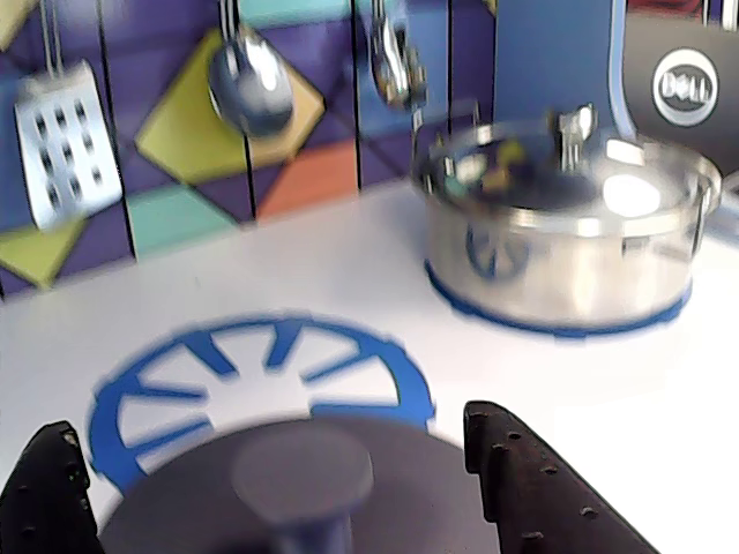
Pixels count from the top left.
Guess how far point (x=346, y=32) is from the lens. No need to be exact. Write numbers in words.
thirty-three centimetres
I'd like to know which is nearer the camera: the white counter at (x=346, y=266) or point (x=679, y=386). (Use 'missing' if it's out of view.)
point (x=679, y=386)
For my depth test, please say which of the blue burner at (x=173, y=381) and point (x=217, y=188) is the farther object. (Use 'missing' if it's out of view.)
point (x=217, y=188)
